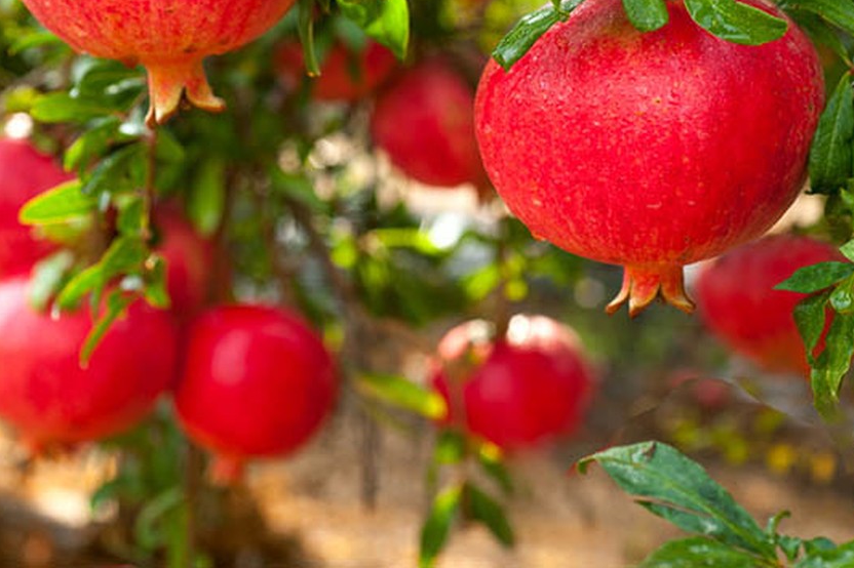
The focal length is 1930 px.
camera depth of the green leaf at (681,493)	53.0 centimetres
depth reading for the ripe pomegranate at (648,138)	54.6 centimetres
point (693,196) range from camera	55.3 centimetres
point (706,243) distance to camera	56.7 centimetres
depth to point (644,149)	54.7 centimetres
point (107,184) depth estimate	71.4 centimetres
direct distance the ripe pomegranate at (648,138)–the green leaf at (681,493)	9.9 centimetres
